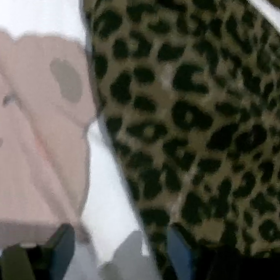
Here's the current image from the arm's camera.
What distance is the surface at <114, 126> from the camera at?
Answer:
208 millimetres.
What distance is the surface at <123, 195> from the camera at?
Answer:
225 millimetres.
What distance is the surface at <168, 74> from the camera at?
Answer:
204 millimetres.
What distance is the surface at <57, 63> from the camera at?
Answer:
222 millimetres.
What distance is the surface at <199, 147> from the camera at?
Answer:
216 millimetres.
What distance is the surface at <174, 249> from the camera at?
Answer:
123 millimetres.
